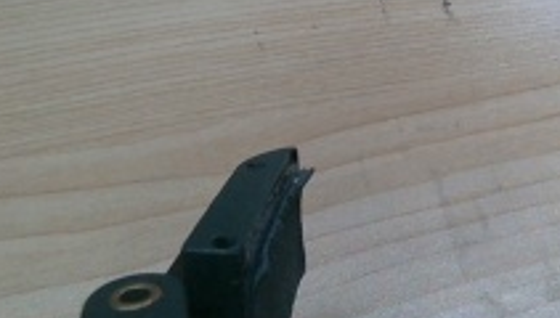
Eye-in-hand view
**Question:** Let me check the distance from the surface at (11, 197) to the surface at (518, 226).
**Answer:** 0.137 m

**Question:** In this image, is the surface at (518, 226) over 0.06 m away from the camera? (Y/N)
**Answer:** Y

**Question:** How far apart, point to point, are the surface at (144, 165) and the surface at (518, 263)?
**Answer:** 0.105 m

